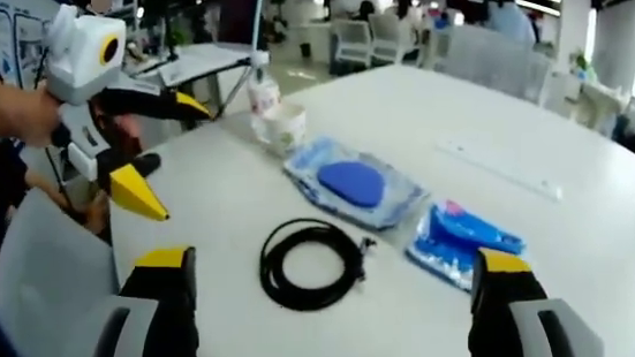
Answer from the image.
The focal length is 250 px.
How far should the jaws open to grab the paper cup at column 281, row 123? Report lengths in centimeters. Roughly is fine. I'd say 7 cm.
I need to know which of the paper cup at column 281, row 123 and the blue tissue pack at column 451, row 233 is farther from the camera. the paper cup
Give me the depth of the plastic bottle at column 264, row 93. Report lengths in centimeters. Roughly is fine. Around 43 cm.
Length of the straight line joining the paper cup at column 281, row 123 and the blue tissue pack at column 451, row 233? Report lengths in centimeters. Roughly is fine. My estimate is 29 cm.
